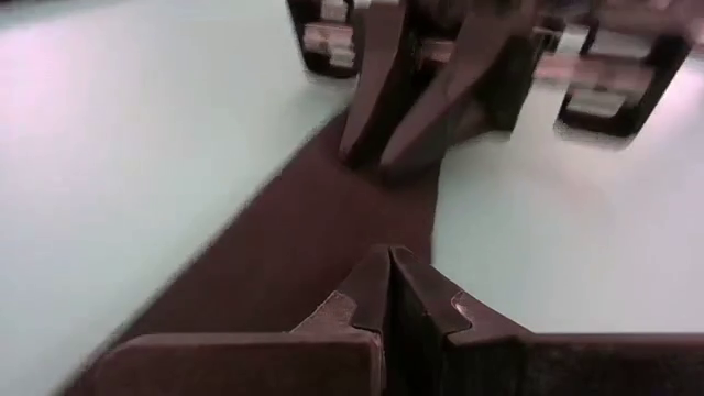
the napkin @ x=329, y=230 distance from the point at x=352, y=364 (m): 0.12
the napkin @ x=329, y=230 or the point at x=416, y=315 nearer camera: point at x=416, y=315
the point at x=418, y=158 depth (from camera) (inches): 7
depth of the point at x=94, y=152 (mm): 178
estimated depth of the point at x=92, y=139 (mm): 186
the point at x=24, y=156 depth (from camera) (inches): 7
